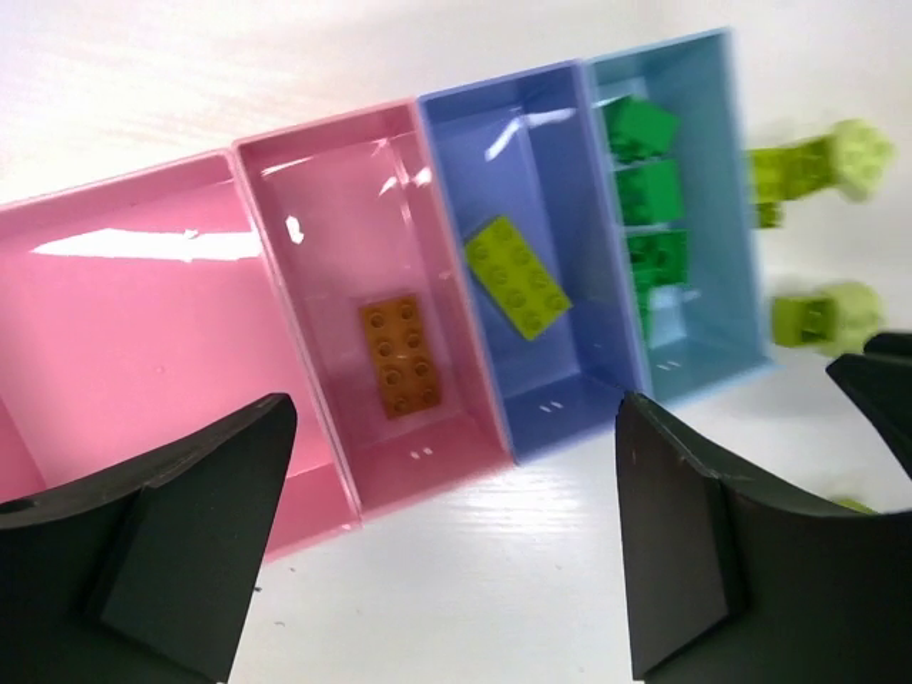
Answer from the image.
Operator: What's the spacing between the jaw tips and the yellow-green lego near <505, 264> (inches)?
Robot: 6.4
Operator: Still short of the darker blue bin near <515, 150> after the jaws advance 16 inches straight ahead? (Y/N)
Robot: N
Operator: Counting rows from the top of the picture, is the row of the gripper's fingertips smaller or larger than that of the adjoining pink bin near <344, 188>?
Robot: larger
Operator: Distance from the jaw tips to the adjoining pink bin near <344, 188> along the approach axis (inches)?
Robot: 6.4
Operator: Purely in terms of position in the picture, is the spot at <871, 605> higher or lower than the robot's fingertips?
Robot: lower
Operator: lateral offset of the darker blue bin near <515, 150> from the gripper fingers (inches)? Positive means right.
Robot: 1.4
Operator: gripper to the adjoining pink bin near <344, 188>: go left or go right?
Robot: left
